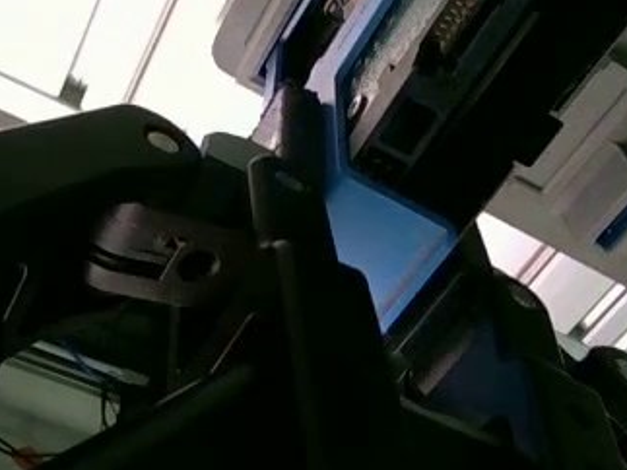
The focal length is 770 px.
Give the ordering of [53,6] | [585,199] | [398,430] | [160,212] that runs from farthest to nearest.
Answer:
1. [585,199]
2. [53,6]
3. [160,212]
4. [398,430]

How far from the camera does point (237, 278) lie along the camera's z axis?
11.1 cm

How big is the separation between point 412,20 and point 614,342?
0.263 m

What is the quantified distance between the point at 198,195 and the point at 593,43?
0.063 metres

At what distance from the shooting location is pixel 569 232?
0.293 metres

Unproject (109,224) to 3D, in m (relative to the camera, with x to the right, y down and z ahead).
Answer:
(-0.027, -0.001, 0.102)

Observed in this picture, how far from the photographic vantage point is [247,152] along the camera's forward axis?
0.124m

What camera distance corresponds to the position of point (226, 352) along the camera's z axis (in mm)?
94

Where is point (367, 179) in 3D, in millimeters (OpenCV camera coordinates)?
(9, -9, 129)

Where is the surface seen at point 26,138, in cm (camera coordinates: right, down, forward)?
(-3.6, -1.2, 9.6)

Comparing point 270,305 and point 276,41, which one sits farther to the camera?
point 276,41

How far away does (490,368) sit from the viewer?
11.1 cm

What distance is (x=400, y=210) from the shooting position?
12.8 centimetres

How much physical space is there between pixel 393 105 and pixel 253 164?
2.6 centimetres

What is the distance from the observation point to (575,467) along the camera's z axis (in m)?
0.085

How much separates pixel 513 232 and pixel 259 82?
0.122 metres

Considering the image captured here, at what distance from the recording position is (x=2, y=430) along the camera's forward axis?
4.439 ft

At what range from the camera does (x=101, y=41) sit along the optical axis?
0.275 meters

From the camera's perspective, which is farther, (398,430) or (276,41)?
(276,41)

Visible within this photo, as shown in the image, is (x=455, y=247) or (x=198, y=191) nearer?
(x=198, y=191)

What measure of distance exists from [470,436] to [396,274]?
0.152 ft

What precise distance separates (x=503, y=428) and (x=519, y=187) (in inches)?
7.85

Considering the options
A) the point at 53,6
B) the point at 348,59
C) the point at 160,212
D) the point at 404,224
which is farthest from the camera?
the point at 53,6
